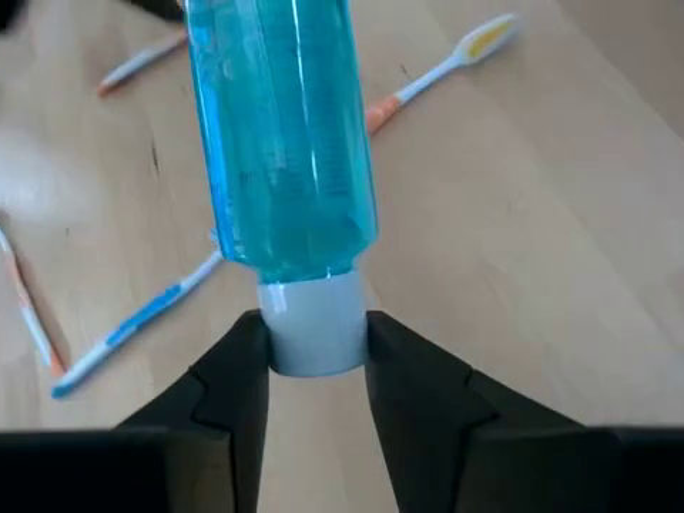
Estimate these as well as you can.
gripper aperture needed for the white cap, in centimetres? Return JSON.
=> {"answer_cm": 2.0}
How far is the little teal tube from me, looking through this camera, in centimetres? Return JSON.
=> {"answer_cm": 8.6}
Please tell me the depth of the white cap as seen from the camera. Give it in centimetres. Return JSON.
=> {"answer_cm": 9.0}
